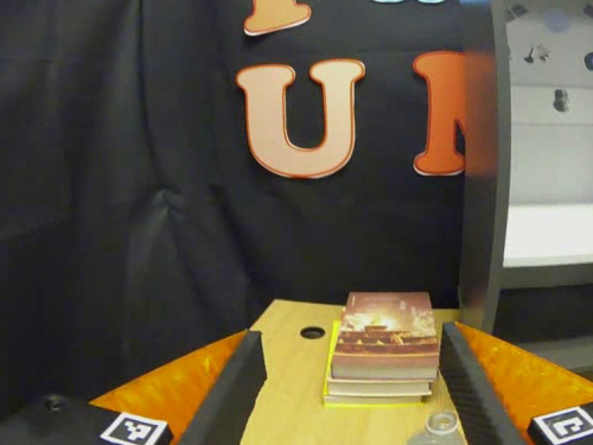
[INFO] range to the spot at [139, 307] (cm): 99.0
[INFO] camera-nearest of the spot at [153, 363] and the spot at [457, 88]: spot at [457, 88]
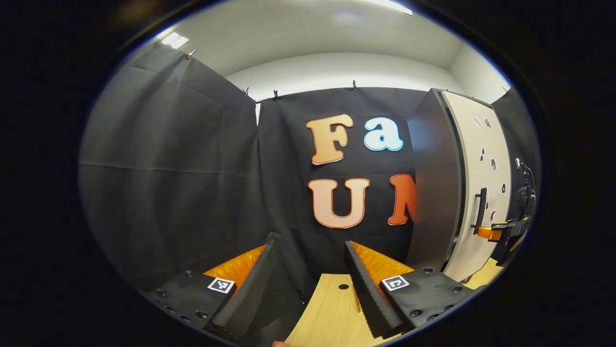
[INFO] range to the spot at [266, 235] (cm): 85.1
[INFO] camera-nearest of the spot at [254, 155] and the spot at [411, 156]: spot at [411, 156]
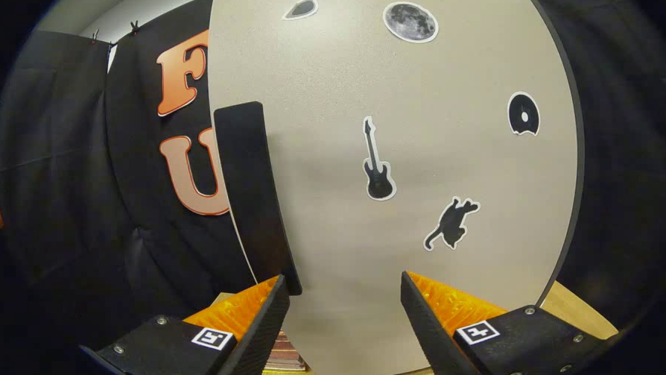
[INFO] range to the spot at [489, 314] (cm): 7.9
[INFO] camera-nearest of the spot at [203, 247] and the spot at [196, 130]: spot at [196, 130]
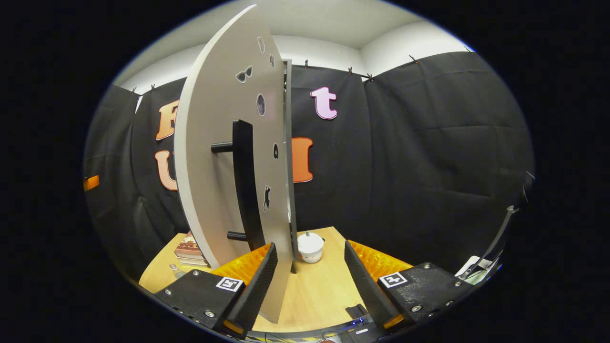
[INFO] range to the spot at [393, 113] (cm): 80.0
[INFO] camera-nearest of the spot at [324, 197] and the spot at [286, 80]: spot at [286, 80]
